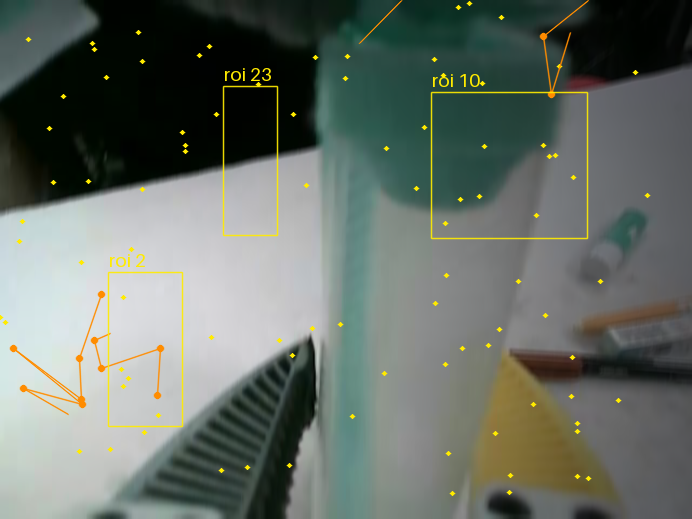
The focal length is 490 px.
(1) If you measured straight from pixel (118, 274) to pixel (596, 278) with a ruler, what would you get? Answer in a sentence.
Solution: Measured point to point, pixel (118, 274) and pixel (596, 278) are 35.5 centimeters apart.
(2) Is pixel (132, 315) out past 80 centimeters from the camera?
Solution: no
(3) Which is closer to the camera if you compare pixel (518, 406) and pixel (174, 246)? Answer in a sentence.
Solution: Measured from the camera, the closer of pixel (518, 406) and pixel (174, 246) is pixel (518, 406).
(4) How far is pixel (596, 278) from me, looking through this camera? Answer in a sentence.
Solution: From the viewpoint of this photo, pixel (596, 278) is 34.9 centimeters away.
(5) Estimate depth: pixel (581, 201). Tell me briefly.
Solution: By my estimate, pixel (581, 201) is 41.7 centimeters from the camera.
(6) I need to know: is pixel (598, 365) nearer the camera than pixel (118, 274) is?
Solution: yes
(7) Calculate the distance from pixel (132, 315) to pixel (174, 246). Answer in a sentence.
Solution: A string stretched from pixel (132, 315) to pixel (174, 246) would measure 7.6 centimeters.
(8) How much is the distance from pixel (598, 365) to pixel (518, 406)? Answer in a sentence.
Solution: The vector from pixel (598, 365) to pixel (518, 406) has a length of 20.6 centimeters.
